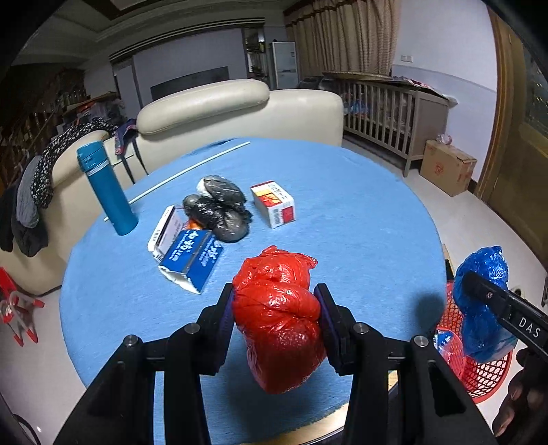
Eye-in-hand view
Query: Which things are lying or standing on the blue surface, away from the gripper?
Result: Blue cylinder, white rod, small boxes, black bag
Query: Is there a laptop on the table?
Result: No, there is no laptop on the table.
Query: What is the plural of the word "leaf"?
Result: The plural of "leaf" is "leaves".
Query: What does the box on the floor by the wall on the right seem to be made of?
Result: It seems to be made of brown cardboard.
Query: Judging by depth only, is the blue cloth @ column 360, row 223 nearer to the viewer than the crumpled red plastic bag @ column 279, row 318? (Y/N)
Result: N
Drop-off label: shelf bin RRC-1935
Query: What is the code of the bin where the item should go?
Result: RRC-1935
